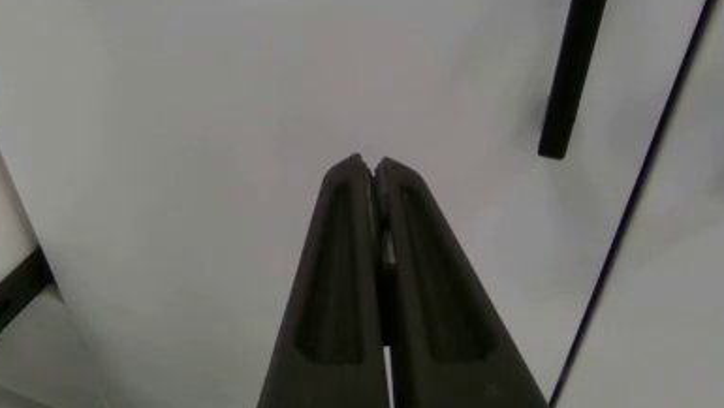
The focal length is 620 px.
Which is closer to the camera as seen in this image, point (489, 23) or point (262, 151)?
point (489, 23)

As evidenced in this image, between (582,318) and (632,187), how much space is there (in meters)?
0.090

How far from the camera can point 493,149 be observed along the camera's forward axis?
0.279 metres

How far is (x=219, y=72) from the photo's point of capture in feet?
0.976

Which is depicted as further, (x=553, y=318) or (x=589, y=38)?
(x=553, y=318)

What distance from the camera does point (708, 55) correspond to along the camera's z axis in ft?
0.744

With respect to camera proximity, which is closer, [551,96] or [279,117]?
[551,96]

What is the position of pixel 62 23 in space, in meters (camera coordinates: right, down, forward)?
(-0.158, -0.095, 0.310)

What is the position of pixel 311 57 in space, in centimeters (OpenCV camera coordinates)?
(-2.4, -6.7, 27.6)

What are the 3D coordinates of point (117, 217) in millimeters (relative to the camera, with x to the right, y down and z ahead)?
(-165, 9, 401)

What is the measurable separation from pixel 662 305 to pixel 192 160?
0.846 feet

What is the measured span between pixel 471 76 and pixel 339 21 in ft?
0.199

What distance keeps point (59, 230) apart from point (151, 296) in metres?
0.083

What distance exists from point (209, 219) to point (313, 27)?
0.154 meters

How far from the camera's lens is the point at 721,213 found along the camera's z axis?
0.266m

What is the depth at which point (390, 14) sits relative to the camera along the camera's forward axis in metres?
0.252

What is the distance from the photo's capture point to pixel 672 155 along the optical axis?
0.256 m

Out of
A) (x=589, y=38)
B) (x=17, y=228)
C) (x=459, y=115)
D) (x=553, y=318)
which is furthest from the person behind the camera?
(x=17, y=228)

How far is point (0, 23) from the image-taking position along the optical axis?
0.326 m

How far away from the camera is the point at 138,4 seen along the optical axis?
0.287 metres

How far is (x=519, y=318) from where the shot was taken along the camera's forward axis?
342mm

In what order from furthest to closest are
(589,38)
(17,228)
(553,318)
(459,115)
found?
(17,228) > (553,318) > (459,115) > (589,38)
